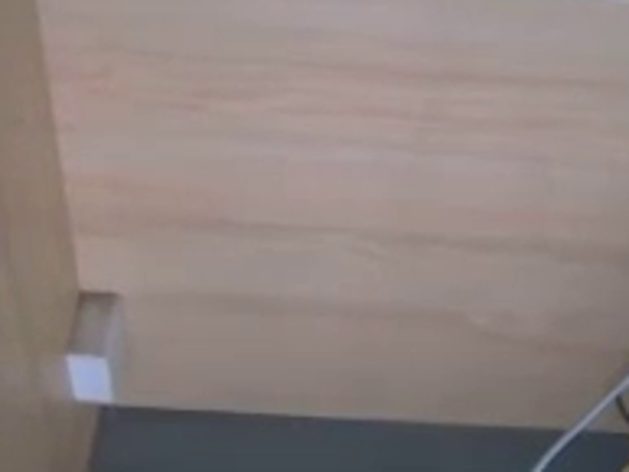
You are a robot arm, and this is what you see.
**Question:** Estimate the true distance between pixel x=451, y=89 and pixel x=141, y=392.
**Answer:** About 54.1 centimetres.

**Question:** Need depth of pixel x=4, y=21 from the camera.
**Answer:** About 79.9 centimetres.

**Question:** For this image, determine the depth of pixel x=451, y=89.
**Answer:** About 92.3 centimetres.

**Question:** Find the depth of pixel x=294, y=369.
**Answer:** About 120.1 centimetres.

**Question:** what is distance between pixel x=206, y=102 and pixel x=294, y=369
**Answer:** About 37.7 centimetres.

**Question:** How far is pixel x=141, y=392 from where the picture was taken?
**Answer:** About 124.1 centimetres.

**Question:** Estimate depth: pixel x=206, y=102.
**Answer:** About 94.2 centimetres.

